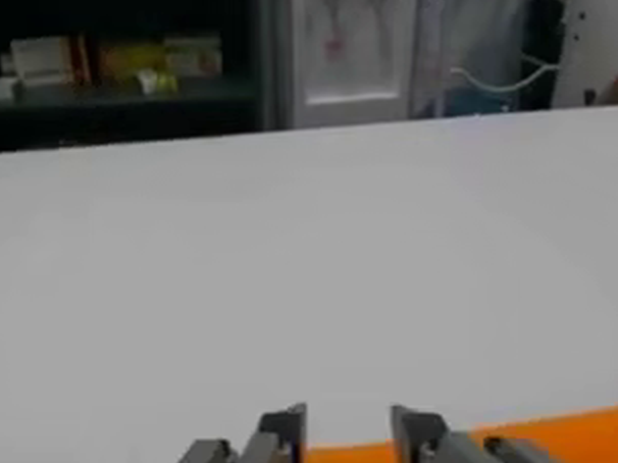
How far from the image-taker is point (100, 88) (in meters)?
1.698

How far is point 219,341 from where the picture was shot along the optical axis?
380mm

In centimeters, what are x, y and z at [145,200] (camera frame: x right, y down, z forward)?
(-12.5, -2.3, 52.1)

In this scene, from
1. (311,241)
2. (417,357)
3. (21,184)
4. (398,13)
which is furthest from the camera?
(398,13)

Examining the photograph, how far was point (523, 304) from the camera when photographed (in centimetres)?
40.8

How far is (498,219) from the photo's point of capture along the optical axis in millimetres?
495

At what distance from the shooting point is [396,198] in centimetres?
52.3

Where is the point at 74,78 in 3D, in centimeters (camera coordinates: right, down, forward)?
(-59.3, -38.5, 173.5)

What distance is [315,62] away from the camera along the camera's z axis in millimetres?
1590

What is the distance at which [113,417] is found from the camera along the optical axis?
1.089 feet

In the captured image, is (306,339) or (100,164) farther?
(100,164)

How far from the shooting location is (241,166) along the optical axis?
573mm

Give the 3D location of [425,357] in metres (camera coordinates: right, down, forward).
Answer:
(0.064, 0.070, 0.367)

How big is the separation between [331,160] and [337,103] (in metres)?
1.090

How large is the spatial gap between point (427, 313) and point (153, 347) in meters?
0.161

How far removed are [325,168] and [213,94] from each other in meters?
1.150

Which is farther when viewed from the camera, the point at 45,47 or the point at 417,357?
the point at 45,47

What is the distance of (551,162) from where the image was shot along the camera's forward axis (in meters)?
0.580

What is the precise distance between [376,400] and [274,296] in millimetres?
105

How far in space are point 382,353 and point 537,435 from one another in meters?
0.094

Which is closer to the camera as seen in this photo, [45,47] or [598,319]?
[598,319]

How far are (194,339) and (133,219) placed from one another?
0.489ft

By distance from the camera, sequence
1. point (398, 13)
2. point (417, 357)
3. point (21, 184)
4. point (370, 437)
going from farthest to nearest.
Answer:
1. point (398, 13)
2. point (21, 184)
3. point (417, 357)
4. point (370, 437)
